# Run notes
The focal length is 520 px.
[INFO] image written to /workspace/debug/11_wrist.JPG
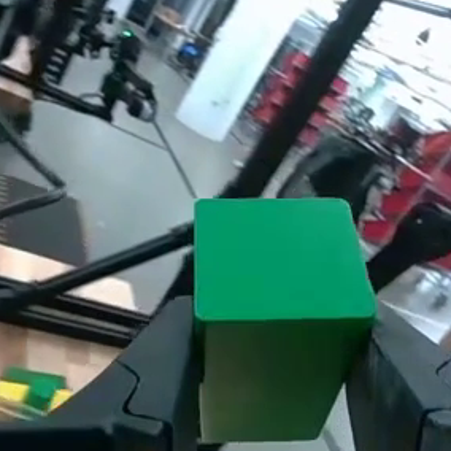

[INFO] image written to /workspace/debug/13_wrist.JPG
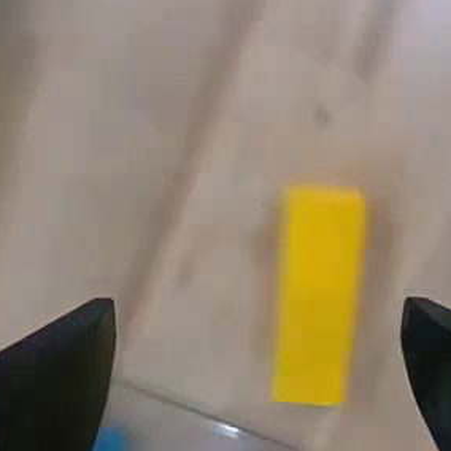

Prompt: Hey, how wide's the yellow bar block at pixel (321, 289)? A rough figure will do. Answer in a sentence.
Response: Measured across, the yellow bar block at pixel (321, 289) comes to 3 cm.

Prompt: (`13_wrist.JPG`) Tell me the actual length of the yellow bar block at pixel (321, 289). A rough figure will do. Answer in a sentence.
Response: Judging from the image, the yellow bar block at pixel (321, 289) is about 8 cm long.

